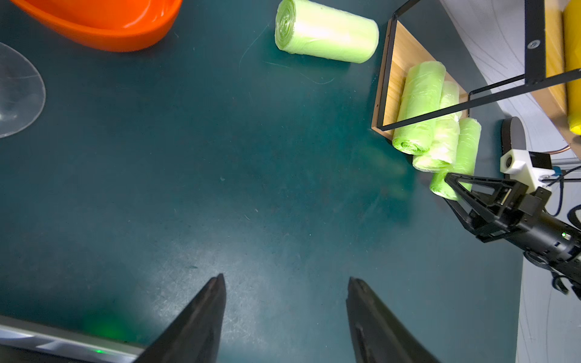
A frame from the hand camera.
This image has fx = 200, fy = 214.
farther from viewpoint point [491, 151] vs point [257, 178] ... point [491, 151]
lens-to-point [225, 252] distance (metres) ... 0.208
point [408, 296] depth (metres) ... 0.336
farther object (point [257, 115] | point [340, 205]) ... point [340, 205]
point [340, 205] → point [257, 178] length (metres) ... 0.125
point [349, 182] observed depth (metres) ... 0.291
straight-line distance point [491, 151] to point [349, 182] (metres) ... 0.505
